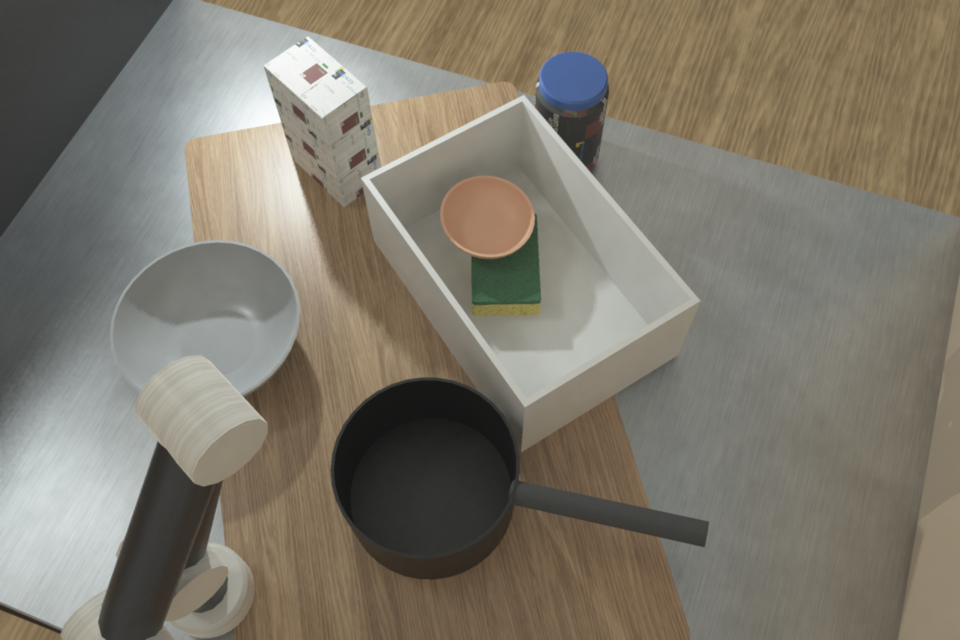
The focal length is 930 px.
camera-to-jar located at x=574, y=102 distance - 97.7 centimetres
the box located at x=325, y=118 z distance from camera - 94.4 centimetres
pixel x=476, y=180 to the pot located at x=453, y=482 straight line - 32.6 centimetres
